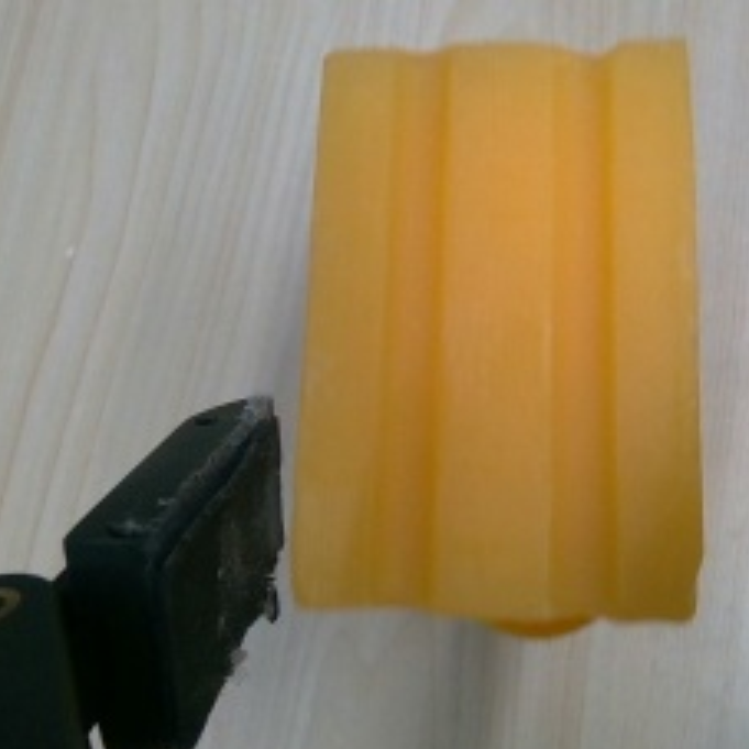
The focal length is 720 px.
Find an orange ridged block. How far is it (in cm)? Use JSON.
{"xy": [499, 433], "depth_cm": 12.4}
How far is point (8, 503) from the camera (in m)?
0.221
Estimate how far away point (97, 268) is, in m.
0.231
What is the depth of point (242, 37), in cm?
24.1
